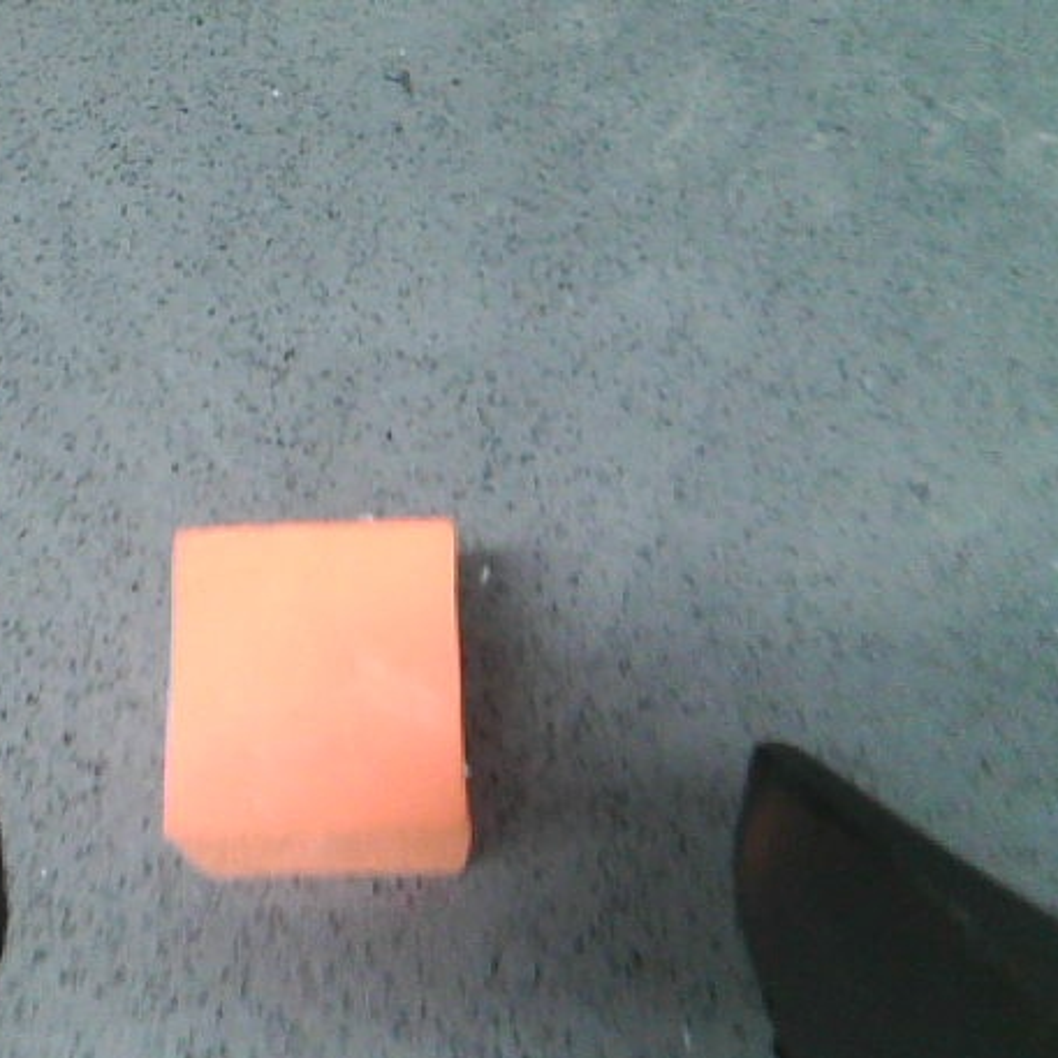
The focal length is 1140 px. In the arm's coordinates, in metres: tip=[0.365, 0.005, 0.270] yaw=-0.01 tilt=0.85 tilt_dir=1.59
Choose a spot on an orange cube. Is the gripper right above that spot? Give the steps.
Orange cube: pixel (313, 716)
Where the gripper would land: (419, 1003)
Error right in the image ≈ -0.018 m
Error up in the image ≈ 0.045 m
Image right, in the arm's axes = (cos(yaw), sin(yaw)) = (cos(-0.01), sin(-0.01)) = (1.000, -0.010)
Image up, in the arm's axes = (-sin(yaw), cos(yaw)) = (0.010, 1.000)
Move = error right × image right + error up × image up = -0.018 × (1.000, -0.010) + 0.045 × (0.010, 1.000) = (-0.018, 0.045) m
Target = tip + move = (0.365, 0.005) + (-0.018, 0.045) = (0.347, 0.050) m
Length of the move = √((-0.018)² + 0.045²) = 0.048 m
Lined up (within 0.02 m)? 0.048 ≥ 0.02, so no
